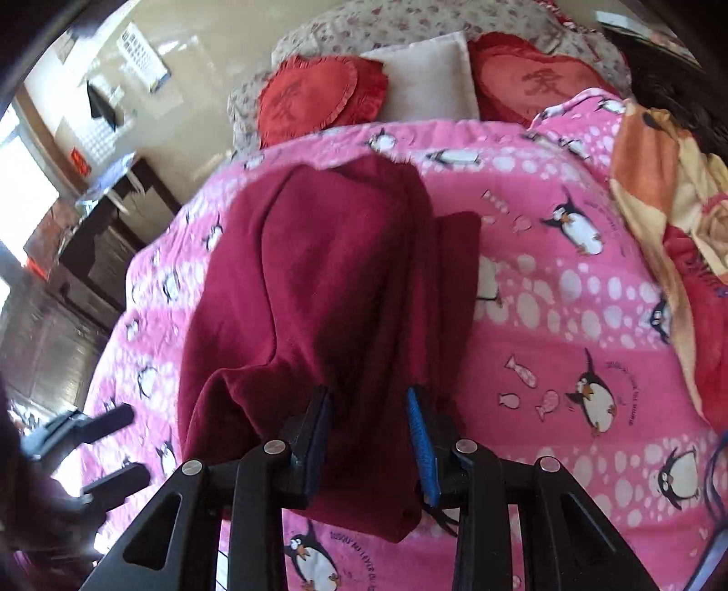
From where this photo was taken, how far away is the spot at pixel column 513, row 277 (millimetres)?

169 millimeters

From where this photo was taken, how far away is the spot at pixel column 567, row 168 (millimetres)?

168 millimeters

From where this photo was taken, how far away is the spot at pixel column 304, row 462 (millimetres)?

72 millimeters

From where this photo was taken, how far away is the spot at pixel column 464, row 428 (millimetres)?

144 millimeters

